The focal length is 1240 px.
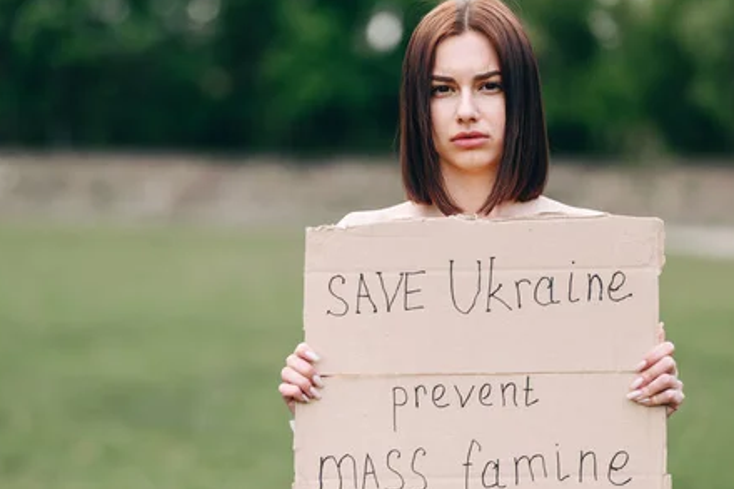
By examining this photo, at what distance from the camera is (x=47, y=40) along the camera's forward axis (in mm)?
43826

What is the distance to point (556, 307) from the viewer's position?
2655 millimetres

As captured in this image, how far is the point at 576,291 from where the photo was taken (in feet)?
8.72

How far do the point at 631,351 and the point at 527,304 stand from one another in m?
0.24

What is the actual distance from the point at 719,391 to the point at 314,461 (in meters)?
7.93

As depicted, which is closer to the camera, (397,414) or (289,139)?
(397,414)

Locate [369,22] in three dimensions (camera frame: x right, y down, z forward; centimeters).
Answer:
(9, -811, 4567)

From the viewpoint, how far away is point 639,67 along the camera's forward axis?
42494mm

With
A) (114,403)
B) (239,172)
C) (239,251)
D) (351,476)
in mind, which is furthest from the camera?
(239,172)

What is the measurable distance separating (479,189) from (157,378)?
27.1 ft

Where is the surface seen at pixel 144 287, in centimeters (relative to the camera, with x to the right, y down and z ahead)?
(-335, 65, 1860)

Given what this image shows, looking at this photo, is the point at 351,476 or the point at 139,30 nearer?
the point at 351,476

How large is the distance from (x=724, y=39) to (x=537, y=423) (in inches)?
1544

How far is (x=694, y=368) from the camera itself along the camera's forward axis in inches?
438

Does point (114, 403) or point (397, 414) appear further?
point (114, 403)

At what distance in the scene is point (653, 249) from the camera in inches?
105

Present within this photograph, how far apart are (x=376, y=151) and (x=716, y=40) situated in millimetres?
12186

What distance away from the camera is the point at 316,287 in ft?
8.70

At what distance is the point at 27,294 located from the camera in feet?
56.0

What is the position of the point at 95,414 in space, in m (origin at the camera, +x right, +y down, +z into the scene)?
(-1.97, 1.24, 8.94)

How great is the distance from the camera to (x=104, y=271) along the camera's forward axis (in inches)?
828

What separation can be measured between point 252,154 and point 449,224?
4288 cm

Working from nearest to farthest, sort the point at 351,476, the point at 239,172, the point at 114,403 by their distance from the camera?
1. the point at 351,476
2. the point at 114,403
3. the point at 239,172
